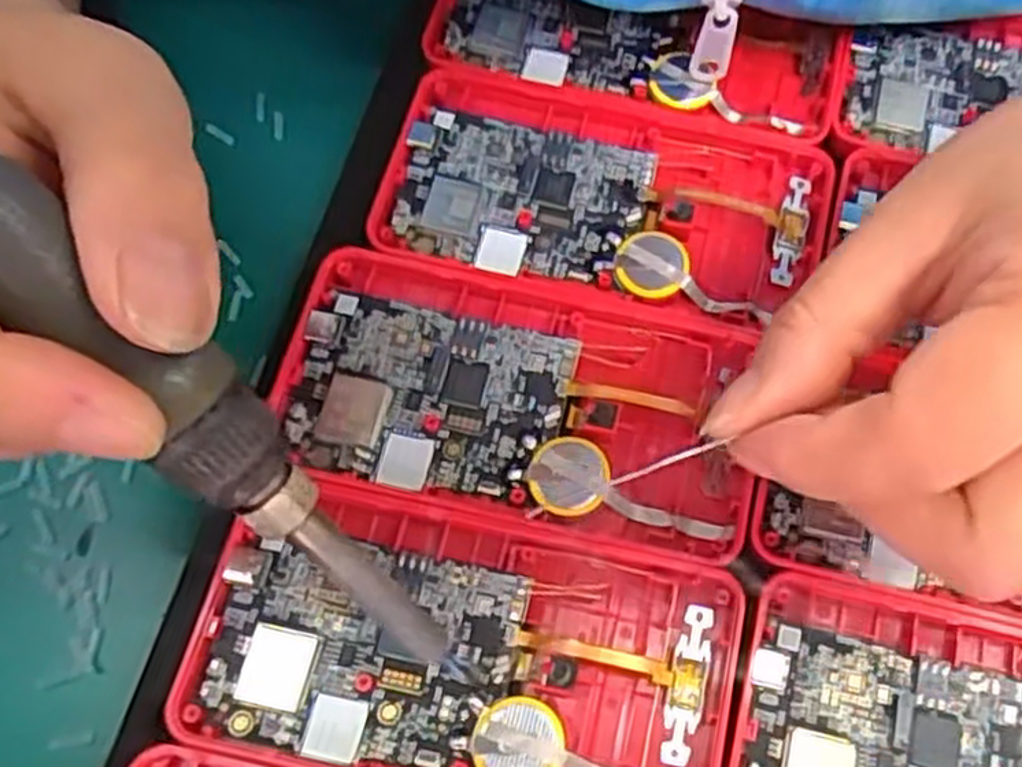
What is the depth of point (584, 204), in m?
0.257
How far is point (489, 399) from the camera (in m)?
0.233
